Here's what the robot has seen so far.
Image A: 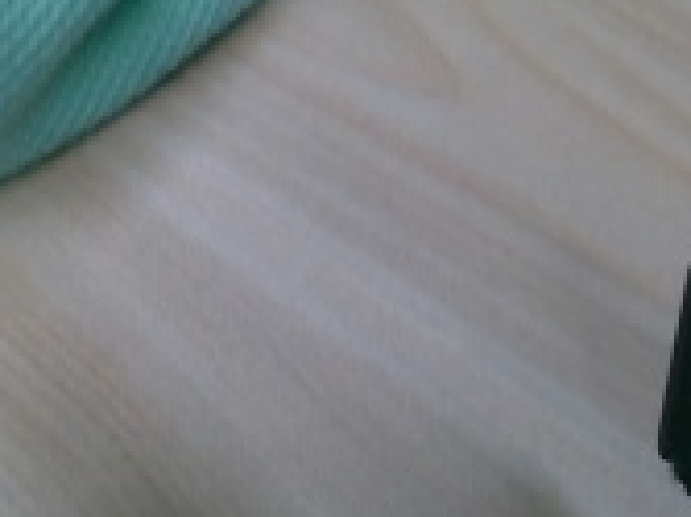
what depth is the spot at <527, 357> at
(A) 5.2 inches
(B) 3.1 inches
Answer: A
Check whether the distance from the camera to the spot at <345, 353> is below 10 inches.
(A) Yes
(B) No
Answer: A
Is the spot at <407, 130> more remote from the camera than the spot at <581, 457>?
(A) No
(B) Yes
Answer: B
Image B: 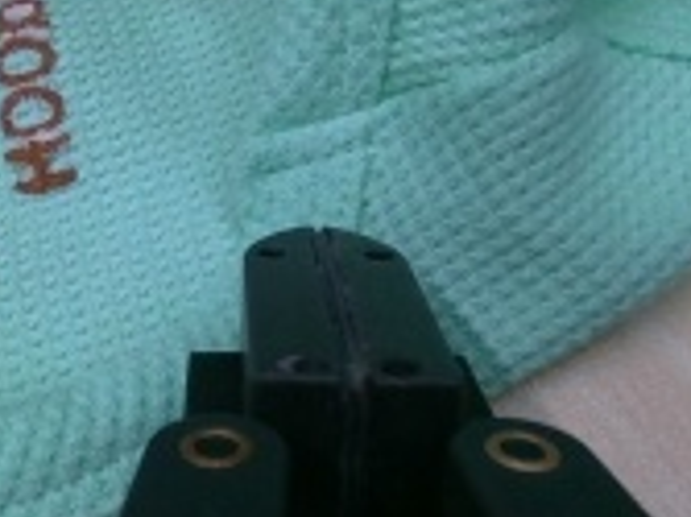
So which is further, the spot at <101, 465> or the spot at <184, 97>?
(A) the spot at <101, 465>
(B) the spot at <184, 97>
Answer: B
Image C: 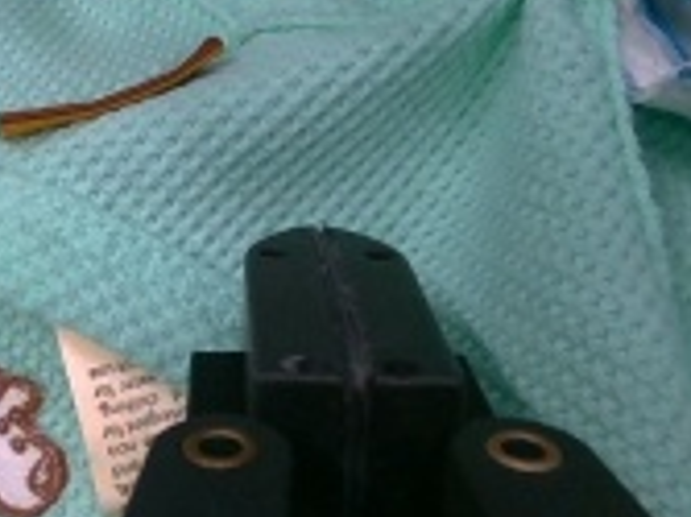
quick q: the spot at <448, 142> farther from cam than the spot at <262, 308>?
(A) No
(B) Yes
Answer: B
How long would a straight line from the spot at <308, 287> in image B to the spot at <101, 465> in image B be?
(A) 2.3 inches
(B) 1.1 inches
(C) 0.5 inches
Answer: B
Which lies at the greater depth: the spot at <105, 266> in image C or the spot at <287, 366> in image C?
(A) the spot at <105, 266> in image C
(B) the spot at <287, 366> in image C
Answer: A
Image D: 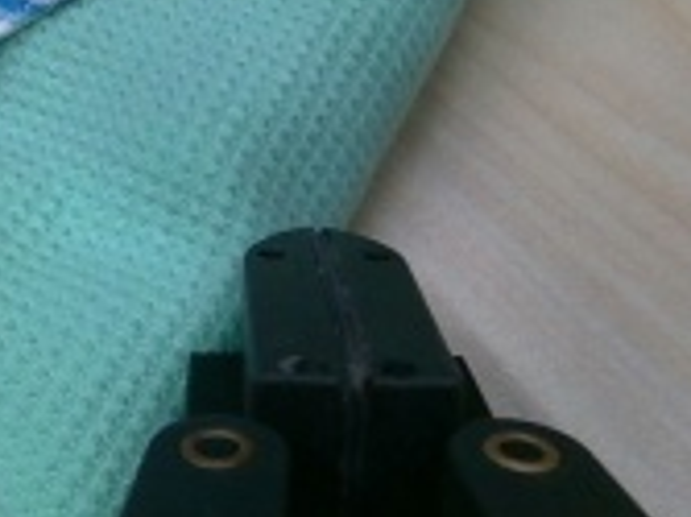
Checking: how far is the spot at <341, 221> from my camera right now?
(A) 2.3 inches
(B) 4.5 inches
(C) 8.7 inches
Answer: B
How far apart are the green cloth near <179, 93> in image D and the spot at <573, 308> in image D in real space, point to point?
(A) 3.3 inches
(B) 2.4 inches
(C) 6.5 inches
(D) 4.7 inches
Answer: B
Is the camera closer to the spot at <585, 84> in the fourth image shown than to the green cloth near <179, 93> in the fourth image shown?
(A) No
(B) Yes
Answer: A
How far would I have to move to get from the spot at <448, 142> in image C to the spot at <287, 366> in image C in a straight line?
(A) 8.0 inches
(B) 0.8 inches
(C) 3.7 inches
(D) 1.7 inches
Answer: D
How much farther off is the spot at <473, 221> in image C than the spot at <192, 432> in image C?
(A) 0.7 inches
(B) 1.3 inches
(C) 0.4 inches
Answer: B
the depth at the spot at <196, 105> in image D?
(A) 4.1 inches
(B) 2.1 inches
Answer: A
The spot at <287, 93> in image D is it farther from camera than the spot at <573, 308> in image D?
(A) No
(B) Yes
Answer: A
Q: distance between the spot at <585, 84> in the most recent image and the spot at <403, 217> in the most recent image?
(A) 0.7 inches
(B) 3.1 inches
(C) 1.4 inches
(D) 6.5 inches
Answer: C
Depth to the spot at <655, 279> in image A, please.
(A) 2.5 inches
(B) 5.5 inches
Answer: B
